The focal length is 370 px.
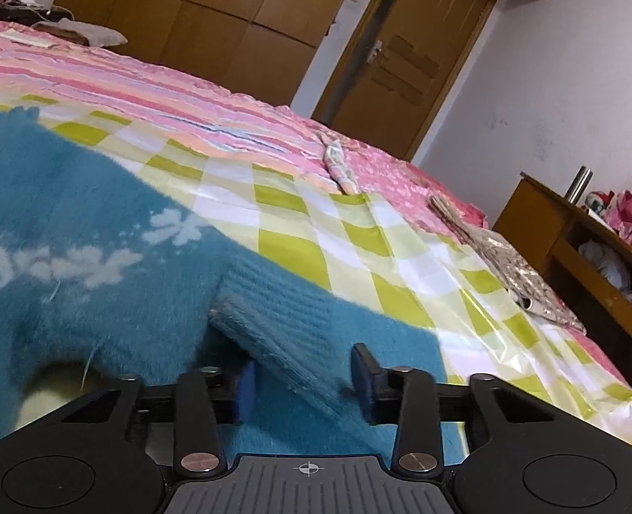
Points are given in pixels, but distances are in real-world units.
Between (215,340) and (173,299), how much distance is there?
2.8 cm

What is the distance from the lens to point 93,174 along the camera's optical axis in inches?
8.56

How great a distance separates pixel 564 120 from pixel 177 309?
7.400 ft

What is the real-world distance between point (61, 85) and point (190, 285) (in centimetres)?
53.0

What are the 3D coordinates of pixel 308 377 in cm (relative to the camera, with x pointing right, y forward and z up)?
(-0.3, 14.7, -4.9)

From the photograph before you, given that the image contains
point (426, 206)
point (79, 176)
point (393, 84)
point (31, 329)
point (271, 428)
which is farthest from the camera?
point (393, 84)

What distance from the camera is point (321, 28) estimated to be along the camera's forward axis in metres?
1.862

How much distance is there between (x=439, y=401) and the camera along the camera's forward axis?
83 mm

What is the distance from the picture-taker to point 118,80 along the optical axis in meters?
0.587

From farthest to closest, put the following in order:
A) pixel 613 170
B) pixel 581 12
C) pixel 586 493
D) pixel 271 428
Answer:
pixel 581 12
pixel 613 170
pixel 271 428
pixel 586 493

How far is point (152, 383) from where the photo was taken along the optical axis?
121mm

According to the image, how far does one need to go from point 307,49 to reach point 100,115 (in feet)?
6.134

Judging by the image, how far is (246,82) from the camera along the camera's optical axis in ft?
6.426

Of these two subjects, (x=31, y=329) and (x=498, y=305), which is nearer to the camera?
(x=31, y=329)

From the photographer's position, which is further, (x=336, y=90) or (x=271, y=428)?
(x=336, y=90)

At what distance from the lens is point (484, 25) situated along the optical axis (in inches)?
93.96

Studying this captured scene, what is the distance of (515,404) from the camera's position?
0.240ft

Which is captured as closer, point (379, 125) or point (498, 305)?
point (498, 305)

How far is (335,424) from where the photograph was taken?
0.464 ft

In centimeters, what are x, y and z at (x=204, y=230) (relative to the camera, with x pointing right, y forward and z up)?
(-7.2, 23.3, 1.7)

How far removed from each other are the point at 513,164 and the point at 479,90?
839 mm

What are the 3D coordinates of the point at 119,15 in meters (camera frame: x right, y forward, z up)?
(-1.101, 1.560, 1.376)

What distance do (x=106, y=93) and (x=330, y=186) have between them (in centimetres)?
39.3
